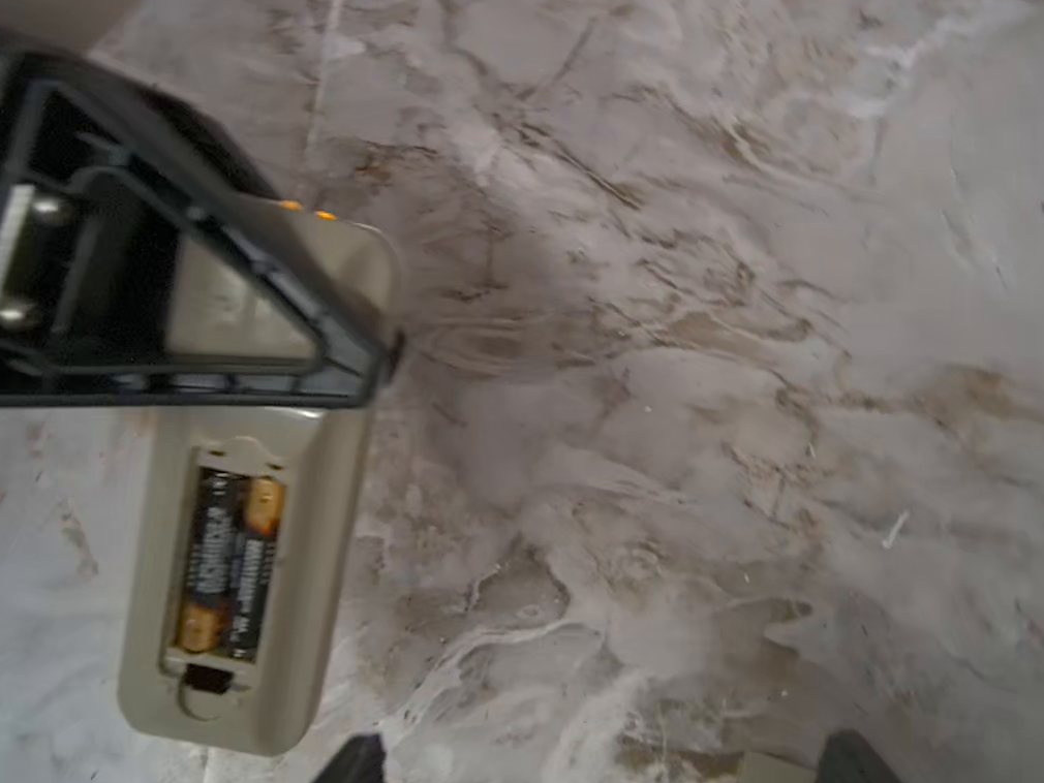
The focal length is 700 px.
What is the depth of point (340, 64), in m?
0.38
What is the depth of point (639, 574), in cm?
27.4
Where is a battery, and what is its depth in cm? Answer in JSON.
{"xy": [265, 494], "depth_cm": 16.8}
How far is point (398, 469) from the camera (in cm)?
29.0
